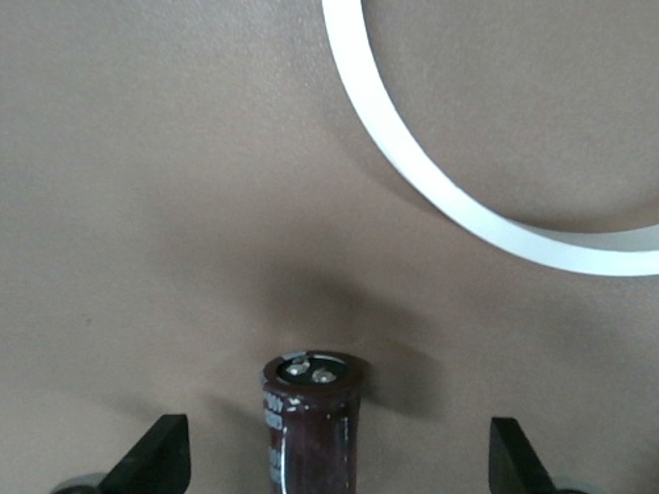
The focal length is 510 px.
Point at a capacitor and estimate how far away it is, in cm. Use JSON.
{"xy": [312, 459], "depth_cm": 14.3}
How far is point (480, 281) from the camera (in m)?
0.16
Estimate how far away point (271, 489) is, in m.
0.15
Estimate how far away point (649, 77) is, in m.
0.15
